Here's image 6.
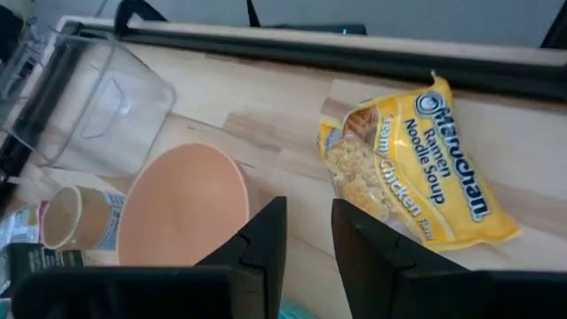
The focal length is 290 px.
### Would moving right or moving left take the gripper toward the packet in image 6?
Right.

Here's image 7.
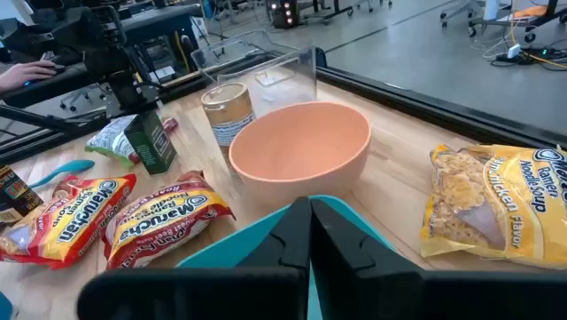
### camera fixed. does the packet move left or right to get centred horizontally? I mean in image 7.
Right.

